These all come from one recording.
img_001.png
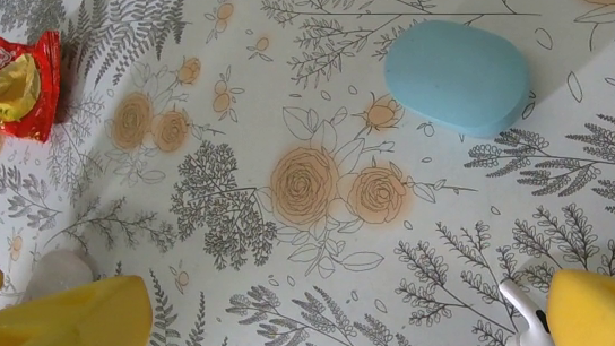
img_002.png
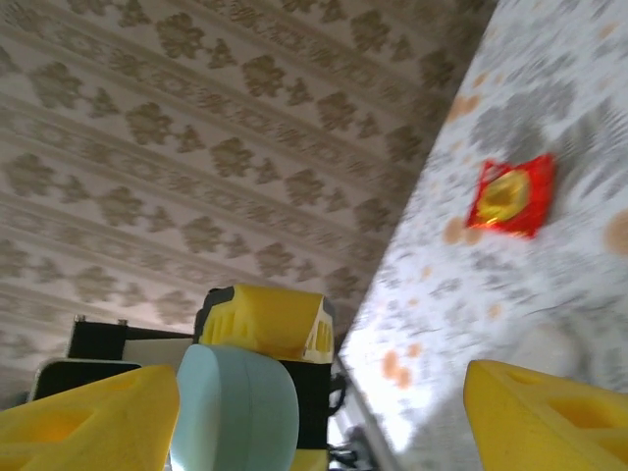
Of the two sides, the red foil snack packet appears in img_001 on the left.
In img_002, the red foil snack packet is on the right.
